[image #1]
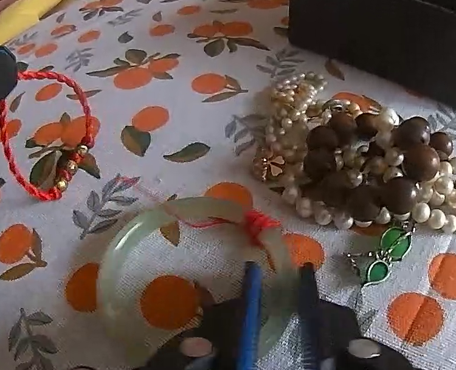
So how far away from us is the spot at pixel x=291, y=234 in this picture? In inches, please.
5.6 inches
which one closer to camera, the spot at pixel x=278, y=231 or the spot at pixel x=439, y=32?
The spot at pixel x=278, y=231
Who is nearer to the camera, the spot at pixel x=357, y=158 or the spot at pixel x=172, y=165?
The spot at pixel x=357, y=158
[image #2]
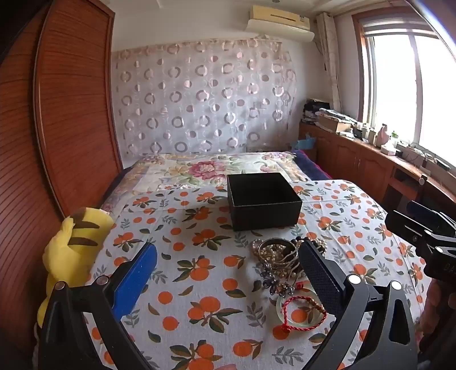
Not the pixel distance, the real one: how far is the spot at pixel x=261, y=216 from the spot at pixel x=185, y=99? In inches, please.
78.7 inches
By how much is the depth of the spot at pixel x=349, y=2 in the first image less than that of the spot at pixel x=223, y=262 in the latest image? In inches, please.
2.8 inches
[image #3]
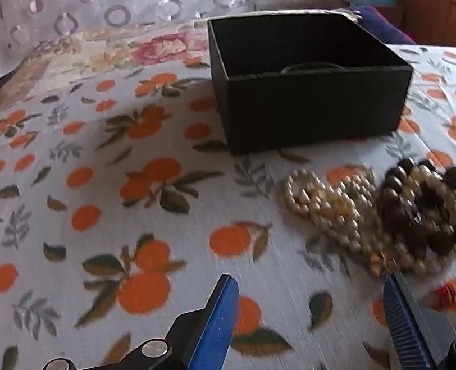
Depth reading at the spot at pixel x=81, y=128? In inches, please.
10.9 inches
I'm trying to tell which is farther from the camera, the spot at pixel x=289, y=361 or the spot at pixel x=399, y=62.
The spot at pixel x=399, y=62
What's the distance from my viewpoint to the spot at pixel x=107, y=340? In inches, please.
5.7 inches
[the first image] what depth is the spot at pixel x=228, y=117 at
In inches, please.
7.6 inches
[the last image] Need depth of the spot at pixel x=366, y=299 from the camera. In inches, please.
5.8 inches
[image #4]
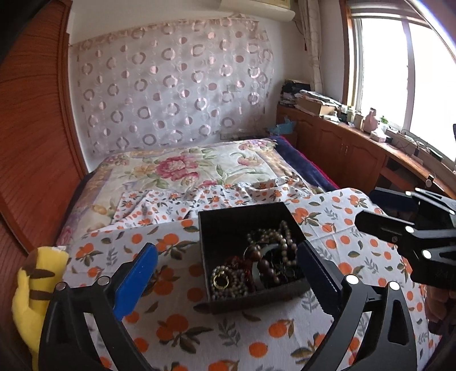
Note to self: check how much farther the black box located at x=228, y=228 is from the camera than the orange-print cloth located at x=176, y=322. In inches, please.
3.6 inches
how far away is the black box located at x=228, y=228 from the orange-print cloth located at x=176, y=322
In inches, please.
5.9 inches
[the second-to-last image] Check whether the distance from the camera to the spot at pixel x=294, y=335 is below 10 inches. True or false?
True
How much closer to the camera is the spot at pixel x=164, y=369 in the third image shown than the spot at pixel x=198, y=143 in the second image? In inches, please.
81.2 inches
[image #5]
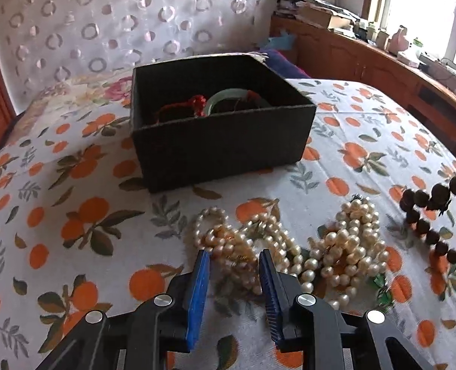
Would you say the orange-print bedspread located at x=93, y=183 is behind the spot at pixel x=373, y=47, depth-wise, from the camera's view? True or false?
False
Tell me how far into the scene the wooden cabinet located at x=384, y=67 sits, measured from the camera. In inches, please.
39.0 inches
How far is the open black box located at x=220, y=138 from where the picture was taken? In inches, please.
5.8 inches
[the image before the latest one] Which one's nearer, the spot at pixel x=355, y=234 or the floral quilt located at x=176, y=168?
The spot at pixel x=355, y=234
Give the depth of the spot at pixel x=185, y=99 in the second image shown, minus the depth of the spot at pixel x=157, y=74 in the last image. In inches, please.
63.7 inches
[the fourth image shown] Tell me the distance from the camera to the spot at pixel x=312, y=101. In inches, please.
55.9 inches
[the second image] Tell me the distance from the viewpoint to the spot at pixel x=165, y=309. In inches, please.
7.2 inches
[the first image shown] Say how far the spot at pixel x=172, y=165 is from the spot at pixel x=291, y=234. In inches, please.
2.6 inches
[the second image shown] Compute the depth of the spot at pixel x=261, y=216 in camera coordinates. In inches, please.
11.9 inches
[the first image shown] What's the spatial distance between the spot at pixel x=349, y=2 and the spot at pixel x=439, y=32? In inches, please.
2.2 inches
